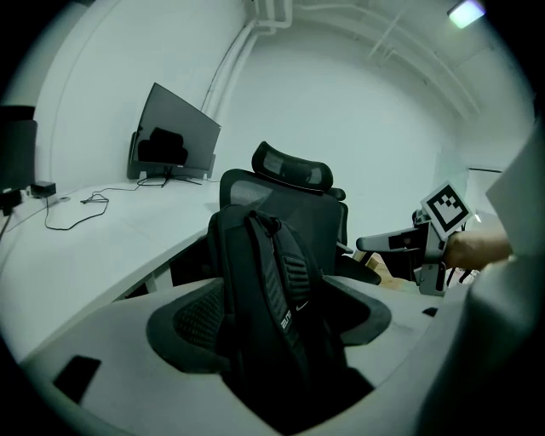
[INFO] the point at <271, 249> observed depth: 30.6 cm
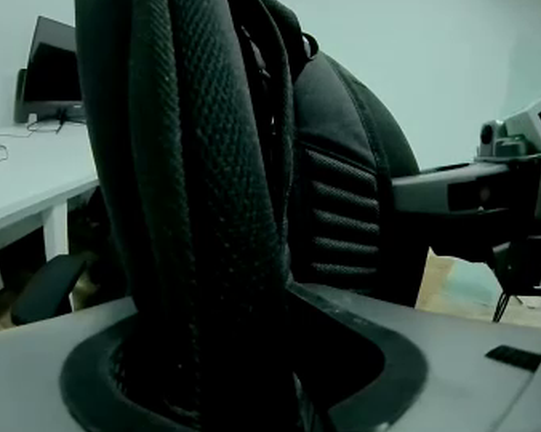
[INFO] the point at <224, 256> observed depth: 7.0 cm
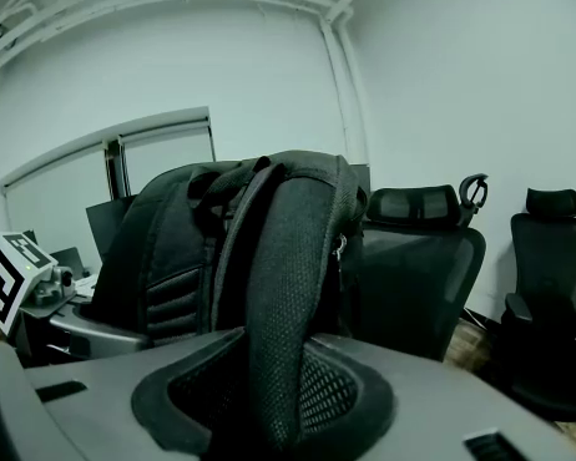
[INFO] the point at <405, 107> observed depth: 133.4 cm
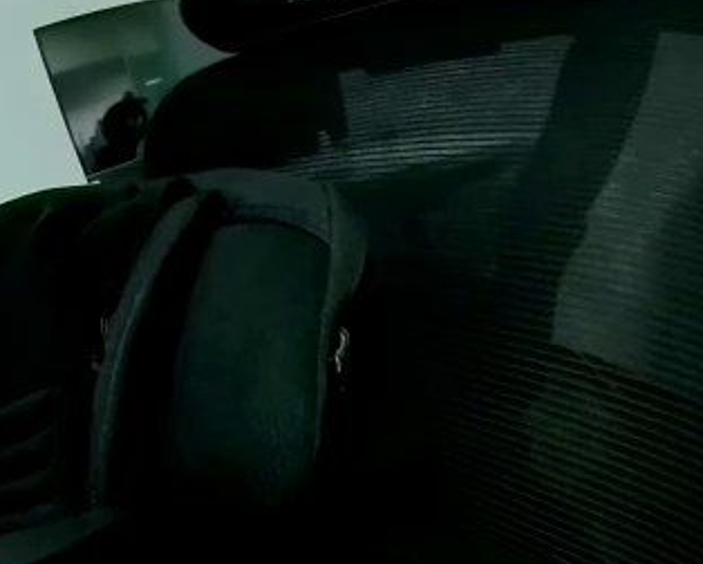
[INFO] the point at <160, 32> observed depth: 64.2 cm
